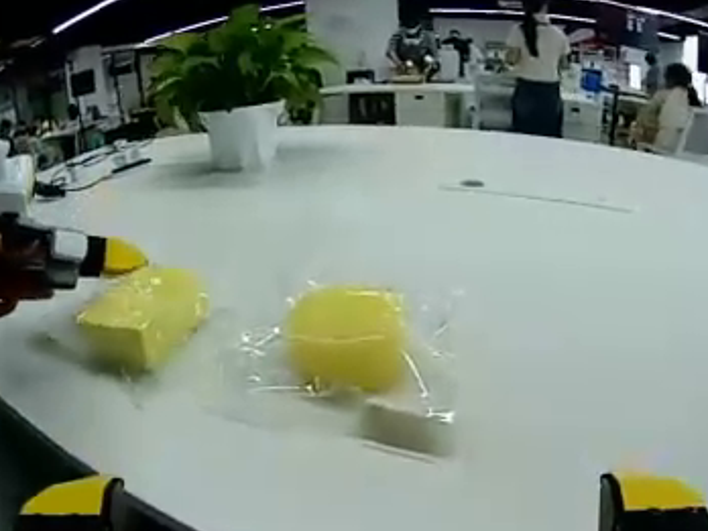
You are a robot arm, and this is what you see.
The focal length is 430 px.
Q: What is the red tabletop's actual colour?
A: White
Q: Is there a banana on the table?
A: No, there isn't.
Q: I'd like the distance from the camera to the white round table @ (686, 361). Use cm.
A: 24.9
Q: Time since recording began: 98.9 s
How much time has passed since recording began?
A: 98.9 s
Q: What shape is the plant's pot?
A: Tapered, narrower at the bottom
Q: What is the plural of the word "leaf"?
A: Leaves
